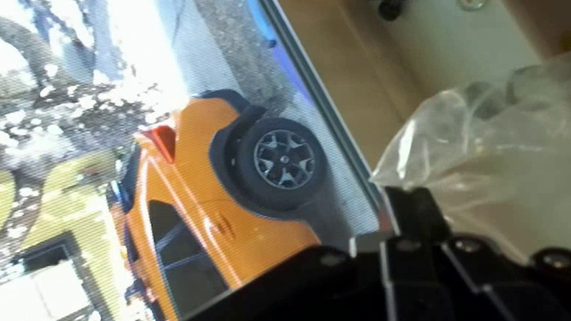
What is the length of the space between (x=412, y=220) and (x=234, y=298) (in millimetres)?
57

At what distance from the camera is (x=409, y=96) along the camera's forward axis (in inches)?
12.99

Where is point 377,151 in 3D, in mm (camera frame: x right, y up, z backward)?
(54, 5, -318)

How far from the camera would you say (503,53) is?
27.1 centimetres

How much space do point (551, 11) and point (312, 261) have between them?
274 mm

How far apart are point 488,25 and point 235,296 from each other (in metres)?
0.222

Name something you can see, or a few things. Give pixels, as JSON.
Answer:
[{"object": "window sill", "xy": [419, 38]}, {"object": "bag", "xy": [537, 134]}]

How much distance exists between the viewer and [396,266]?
0.384ft

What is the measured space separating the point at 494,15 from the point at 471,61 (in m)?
0.030

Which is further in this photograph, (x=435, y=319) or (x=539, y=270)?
(x=539, y=270)

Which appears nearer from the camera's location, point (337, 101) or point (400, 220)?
point (400, 220)

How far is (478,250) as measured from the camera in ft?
0.407

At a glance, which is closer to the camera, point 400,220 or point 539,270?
point 539,270

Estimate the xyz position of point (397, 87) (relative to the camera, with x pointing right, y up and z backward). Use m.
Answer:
(0.069, 0.044, -0.330)

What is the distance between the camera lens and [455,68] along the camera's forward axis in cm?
30.1

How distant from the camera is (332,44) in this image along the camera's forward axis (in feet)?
1.080

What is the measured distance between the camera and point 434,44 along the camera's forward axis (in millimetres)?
307

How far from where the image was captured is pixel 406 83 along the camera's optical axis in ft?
1.087
